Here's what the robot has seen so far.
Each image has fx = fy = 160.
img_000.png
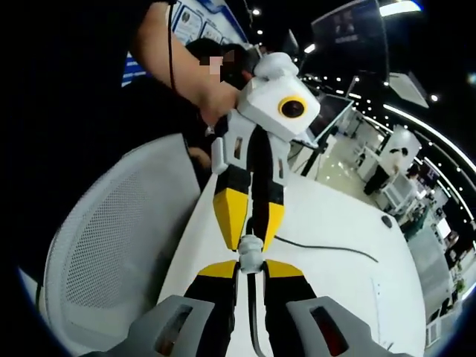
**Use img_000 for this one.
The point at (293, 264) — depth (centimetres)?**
31.8cm

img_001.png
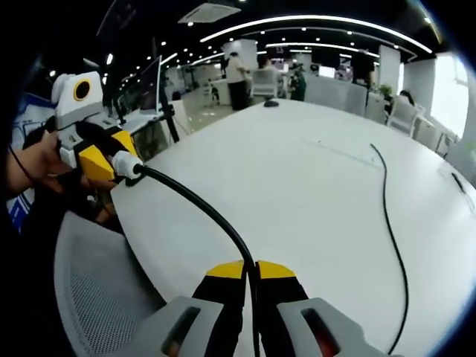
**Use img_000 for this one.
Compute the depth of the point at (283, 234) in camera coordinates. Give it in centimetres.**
37.9cm

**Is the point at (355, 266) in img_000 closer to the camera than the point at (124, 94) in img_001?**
yes

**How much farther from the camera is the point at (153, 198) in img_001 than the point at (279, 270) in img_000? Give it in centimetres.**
28.2cm

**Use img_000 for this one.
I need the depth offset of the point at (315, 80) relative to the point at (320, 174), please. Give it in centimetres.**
148.4cm

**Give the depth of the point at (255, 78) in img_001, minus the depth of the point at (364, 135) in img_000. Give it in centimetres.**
-172.9cm

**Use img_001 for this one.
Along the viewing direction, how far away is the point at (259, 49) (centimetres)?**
396.9cm

